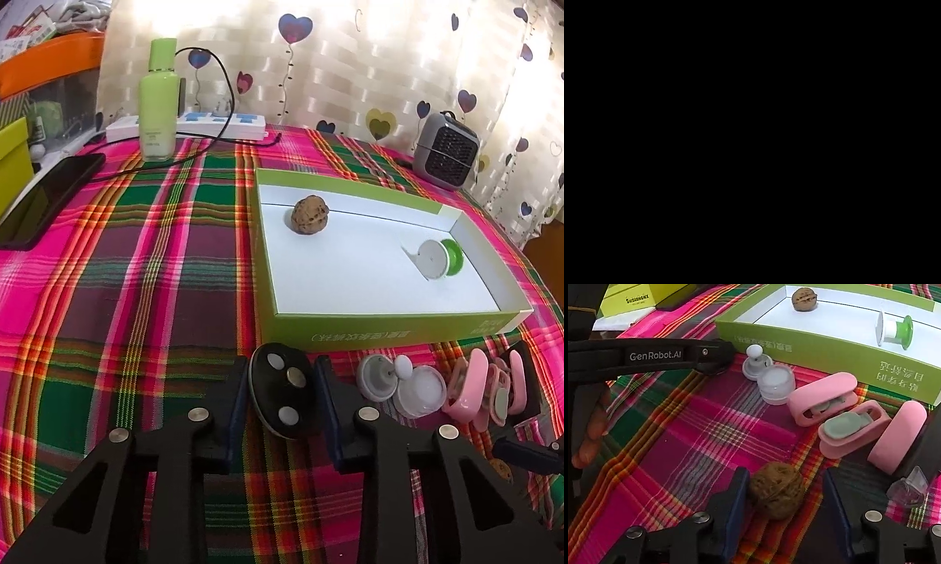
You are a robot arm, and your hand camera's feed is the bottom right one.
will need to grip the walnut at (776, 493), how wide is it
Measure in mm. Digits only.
28
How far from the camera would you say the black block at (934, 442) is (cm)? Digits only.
10.6
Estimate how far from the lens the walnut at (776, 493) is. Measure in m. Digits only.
0.104
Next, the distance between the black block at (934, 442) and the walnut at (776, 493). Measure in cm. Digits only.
8.9
